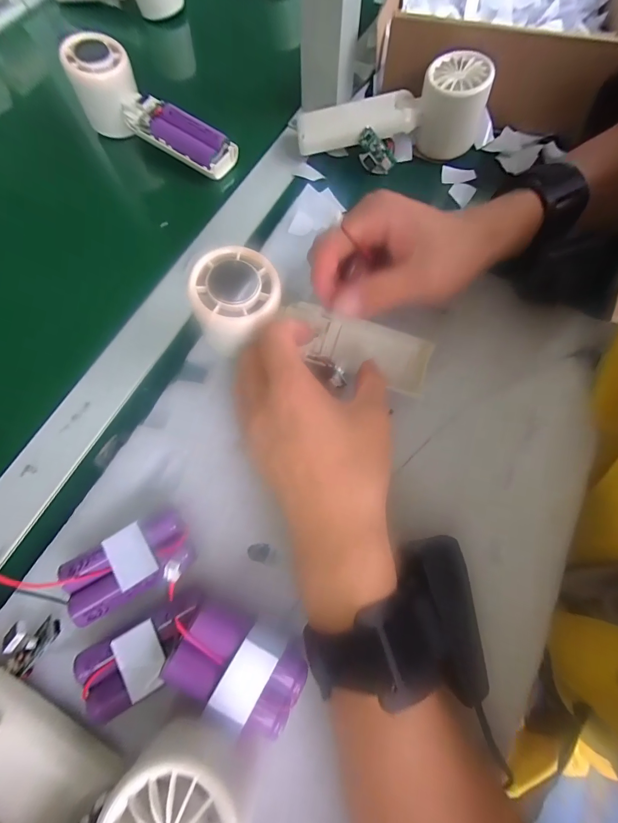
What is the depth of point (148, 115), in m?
0.297
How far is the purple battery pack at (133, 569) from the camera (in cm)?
19.4
